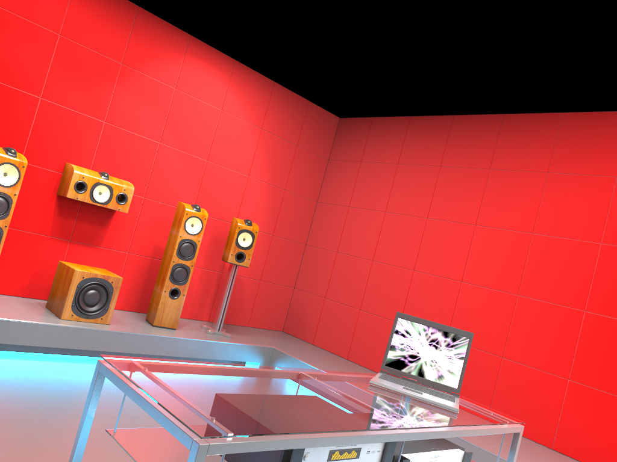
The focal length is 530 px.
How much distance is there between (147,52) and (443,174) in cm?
280

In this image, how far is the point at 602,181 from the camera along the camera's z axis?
3915mm

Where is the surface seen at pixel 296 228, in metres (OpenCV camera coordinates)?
(-0.14, -0.03, 5.87)

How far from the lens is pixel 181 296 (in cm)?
441

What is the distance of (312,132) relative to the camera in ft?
19.1

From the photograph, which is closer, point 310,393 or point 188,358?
point 310,393

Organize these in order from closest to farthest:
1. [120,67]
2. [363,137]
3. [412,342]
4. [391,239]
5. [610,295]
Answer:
[412,342] < [610,295] < [120,67] < [391,239] < [363,137]

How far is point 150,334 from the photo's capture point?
3.99 metres

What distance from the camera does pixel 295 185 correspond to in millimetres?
5778

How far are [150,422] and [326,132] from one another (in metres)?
3.86

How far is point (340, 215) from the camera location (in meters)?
5.72

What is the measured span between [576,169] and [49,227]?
408cm

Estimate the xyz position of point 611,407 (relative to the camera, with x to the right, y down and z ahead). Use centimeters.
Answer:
(201, 118, 355)

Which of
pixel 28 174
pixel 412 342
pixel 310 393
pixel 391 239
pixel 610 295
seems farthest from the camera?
pixel 391 239

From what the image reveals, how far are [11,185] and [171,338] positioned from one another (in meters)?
1.57

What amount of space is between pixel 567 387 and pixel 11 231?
4195mm

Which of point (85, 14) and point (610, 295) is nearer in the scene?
point (610, 295)

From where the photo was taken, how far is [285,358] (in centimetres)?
468

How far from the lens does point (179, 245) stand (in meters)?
4.37

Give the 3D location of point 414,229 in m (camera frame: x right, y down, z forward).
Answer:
(0.99, -0.01, 5.00)

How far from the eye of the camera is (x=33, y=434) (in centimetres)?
244

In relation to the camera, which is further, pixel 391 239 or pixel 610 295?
pixel 391 239

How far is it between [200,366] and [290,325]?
428cm
